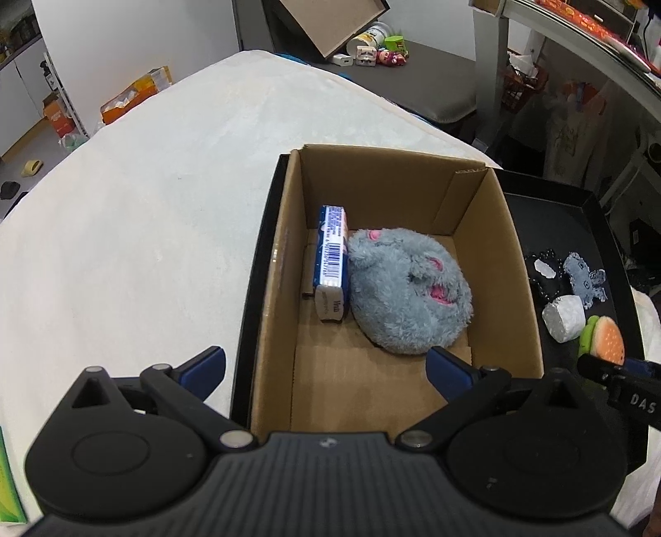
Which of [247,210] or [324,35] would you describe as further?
[324,35]

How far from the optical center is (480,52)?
32.0 centimetres

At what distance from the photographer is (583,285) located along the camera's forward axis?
0.785 feet

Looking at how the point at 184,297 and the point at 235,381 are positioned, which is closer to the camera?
the point at 235,381

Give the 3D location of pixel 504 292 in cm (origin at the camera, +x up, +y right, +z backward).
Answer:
(-1.1, 11.8, -18.1)

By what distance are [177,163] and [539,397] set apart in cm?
43.0

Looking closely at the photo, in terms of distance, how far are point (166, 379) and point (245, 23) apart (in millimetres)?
1673

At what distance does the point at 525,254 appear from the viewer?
27.8 cm

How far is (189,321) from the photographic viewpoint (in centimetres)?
25.0

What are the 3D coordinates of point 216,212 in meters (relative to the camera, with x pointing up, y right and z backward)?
(0.068, -0.119, -0.310)

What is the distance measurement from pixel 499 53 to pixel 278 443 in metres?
0.49

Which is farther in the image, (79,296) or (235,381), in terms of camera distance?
(79,296)

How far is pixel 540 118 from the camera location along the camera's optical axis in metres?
0.57

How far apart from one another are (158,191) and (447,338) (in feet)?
1.16

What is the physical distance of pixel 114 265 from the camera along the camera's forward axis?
28.1cm

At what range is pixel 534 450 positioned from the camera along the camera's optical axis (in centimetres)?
4.7

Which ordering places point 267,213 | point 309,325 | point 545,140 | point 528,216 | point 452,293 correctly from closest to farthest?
point 452,293 < point 309,325 < point 267,213 < point 528,216 < point 545,140

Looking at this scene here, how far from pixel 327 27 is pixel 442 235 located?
581 millimetres

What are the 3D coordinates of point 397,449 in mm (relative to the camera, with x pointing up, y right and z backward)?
(-37, 15, -57)

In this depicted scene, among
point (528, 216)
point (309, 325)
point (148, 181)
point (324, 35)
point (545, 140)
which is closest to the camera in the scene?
point (309, 325)

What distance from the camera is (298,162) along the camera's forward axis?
21.2 centimetres

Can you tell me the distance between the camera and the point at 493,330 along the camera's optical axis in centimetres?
19.2

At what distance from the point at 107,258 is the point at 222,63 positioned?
1.592 ft
